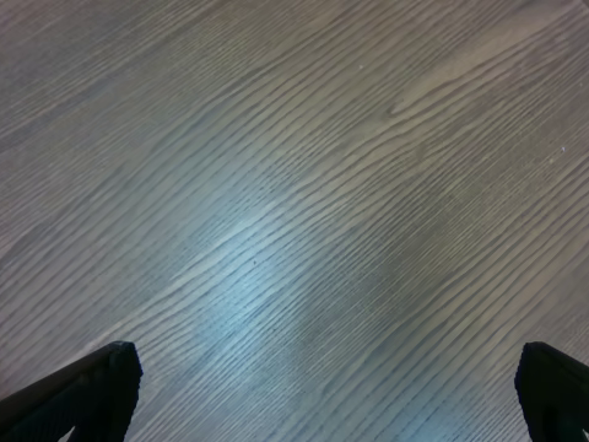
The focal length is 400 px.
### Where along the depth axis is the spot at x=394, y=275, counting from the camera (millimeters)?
Approx. 377 millimetres

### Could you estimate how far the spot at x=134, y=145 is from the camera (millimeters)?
Approx. 405 millimetres

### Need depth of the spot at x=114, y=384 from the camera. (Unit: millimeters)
Approx. 90 millimetres

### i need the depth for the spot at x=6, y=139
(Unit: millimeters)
Approx. 409 millimetres

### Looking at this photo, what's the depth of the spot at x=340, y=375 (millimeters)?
Approx. 363 millimetres

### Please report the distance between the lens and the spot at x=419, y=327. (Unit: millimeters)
Approx. 368 millimetres

